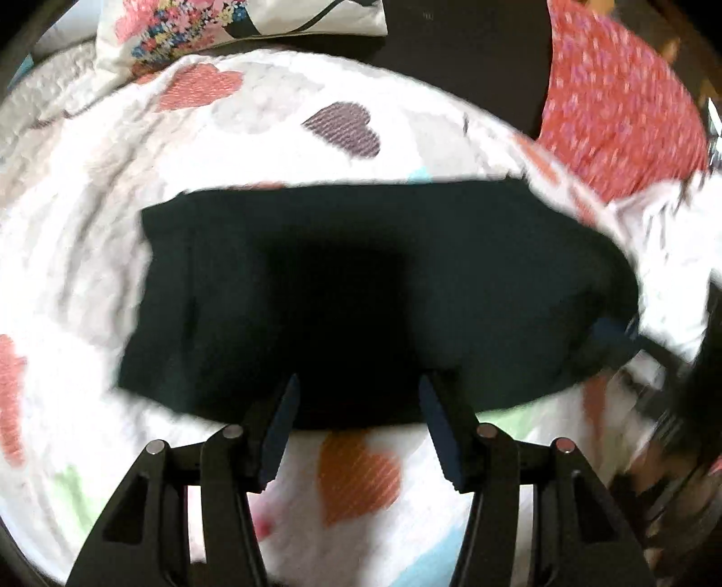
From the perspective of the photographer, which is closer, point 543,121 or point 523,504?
point 523,504

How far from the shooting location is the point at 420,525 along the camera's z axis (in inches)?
5.09

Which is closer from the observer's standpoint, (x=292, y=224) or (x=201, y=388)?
(x=201, y=388)

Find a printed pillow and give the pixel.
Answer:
(253, 22)

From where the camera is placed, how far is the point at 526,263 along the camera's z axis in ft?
0.623

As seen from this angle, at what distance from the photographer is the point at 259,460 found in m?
0.065

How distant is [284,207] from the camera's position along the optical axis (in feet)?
0.536

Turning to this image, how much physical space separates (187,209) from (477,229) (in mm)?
204

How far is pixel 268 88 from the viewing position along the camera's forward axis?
200 mm

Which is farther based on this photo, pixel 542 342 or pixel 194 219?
pixel 542 342

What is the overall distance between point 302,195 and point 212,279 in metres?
0.080

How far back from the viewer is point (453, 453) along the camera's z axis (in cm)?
6.9

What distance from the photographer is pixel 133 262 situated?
0.127 m

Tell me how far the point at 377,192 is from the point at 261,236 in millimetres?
87

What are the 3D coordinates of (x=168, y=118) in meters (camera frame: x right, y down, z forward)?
(-0.165, -0.159, 0.155)

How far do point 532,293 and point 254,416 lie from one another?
0.655ft

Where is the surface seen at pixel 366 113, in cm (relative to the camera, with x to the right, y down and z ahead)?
(0.6, -18.5, 22.5)

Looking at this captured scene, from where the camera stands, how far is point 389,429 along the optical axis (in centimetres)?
14.8
